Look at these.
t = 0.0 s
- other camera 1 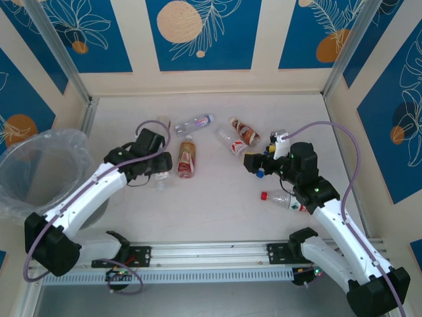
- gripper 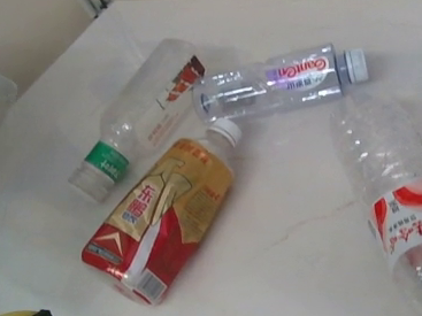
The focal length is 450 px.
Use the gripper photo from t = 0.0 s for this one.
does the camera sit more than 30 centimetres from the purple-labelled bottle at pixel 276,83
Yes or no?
yes
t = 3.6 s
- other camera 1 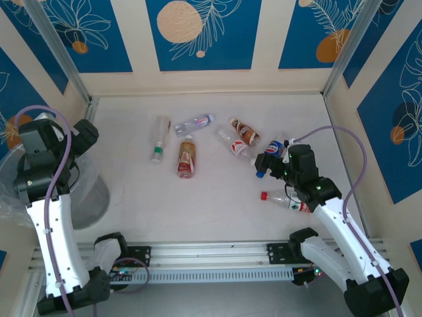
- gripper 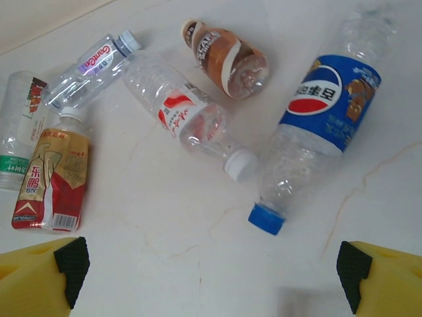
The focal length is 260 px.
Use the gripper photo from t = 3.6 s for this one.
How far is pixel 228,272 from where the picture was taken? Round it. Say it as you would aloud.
twenty-six centimetres
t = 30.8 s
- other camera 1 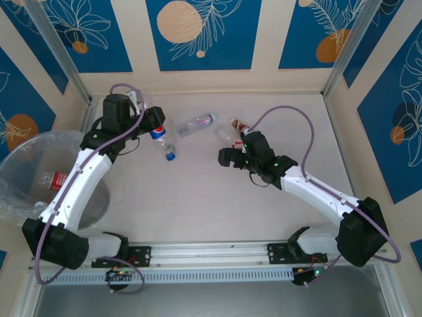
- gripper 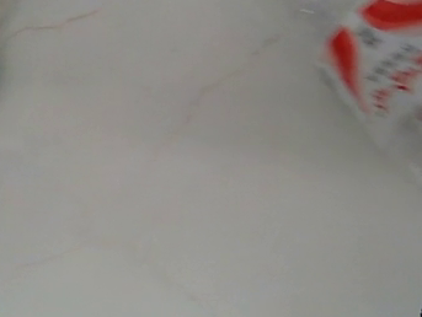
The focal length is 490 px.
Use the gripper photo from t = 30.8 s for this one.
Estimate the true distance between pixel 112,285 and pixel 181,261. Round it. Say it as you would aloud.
four centimetres
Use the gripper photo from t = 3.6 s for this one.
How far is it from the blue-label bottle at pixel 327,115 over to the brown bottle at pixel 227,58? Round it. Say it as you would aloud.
twelve centimetres
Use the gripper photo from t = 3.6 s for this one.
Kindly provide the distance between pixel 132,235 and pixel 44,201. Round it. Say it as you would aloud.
twelve centimetres
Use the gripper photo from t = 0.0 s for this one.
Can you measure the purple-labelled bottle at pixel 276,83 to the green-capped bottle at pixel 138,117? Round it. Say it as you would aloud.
fifteen centimetres
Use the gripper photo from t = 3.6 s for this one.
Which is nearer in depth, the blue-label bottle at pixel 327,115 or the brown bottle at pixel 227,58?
the blue-label bottle
